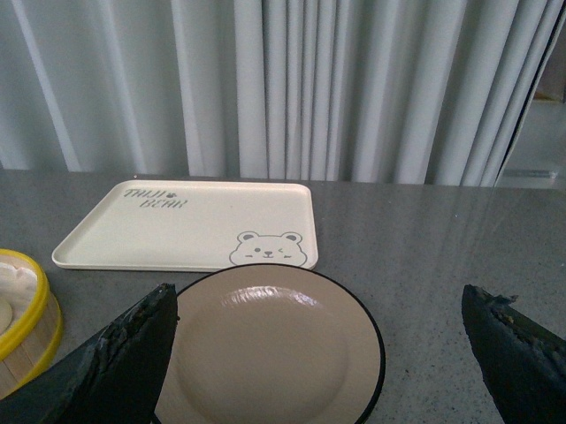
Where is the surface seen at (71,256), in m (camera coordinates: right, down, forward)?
(-0.303, 0.058, 0.499)

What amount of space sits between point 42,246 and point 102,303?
0.186 metres

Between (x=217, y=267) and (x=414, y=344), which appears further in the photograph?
(x=217, y=267)

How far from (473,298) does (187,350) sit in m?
0.307

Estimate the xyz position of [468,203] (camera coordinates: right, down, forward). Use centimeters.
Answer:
(35.7, -2.5, 67.7)

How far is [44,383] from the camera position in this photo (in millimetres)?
62

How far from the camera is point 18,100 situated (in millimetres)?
692

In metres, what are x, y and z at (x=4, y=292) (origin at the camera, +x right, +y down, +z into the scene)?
(-0.307, 0.085, 0.385)

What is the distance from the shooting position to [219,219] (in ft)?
1.962

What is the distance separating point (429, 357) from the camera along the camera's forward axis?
36.2 centimetres

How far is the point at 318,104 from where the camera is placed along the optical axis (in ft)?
2.147

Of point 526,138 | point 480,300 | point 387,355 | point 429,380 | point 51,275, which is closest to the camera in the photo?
point 480,300

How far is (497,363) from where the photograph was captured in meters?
0.085

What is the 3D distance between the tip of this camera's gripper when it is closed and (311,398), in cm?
25.0

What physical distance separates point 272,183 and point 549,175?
0.598 m

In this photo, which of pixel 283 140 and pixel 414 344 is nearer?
pixel 414 344

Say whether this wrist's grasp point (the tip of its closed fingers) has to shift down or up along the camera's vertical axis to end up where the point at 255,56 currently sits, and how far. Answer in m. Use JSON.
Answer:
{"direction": "up", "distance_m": 0.301}

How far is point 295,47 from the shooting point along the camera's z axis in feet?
1.959

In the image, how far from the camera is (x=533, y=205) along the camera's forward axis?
67.5cm

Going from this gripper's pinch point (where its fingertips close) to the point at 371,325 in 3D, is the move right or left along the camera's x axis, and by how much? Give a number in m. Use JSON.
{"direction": "right", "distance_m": 0.079}

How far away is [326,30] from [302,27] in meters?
0.042

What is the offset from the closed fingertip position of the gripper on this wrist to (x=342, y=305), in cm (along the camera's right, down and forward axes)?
(5.5, 7.2, 27.3)

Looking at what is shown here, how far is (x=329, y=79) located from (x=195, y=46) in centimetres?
24.2

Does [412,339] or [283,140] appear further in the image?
[283,140]

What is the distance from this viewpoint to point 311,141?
699 mm

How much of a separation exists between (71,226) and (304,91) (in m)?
0.463

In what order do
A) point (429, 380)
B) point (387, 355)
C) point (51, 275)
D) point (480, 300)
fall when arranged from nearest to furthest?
1. point (480, 300)
2. point (429, 380)
3. point (387, 355)
4. point (51, 275)
